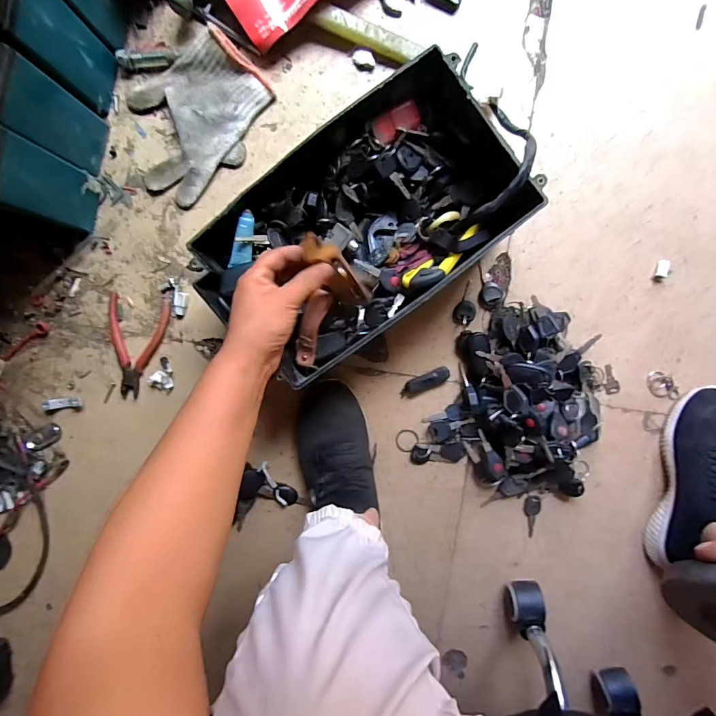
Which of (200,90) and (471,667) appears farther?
(471,667)

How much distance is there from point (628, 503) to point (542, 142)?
0.500m

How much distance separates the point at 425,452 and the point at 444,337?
0.159m

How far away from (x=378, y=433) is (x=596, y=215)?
41.0cm

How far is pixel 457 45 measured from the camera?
51.4 centimetres

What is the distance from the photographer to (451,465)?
555 mm

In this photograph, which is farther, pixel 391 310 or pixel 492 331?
pixel 492 331

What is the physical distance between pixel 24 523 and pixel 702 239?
1.018 meters

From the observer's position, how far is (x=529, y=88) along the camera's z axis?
20.23 inches

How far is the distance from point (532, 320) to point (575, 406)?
12.8cm

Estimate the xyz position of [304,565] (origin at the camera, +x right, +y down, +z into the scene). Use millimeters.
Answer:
(-40, 156, 298)

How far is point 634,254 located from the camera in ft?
1.713

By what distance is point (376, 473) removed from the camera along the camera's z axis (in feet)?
1.838

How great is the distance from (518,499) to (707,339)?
1.088 feet

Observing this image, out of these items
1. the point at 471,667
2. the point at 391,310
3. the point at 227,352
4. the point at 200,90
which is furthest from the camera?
the point at 471,667

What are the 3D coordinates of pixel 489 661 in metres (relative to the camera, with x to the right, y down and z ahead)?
(0.190, 0.439, 0.572)

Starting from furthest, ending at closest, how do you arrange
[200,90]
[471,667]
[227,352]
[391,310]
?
[471,667] > [200,90] > [391,310] > [227,352]

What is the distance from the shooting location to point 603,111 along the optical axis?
513 mm

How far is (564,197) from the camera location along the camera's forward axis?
0.521 m

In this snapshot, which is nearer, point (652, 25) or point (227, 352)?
point (227, 352)

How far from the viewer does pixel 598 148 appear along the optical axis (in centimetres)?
51.5

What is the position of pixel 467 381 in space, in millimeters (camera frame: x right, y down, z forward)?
(147, 32, 534)

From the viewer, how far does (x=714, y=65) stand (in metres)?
0.500
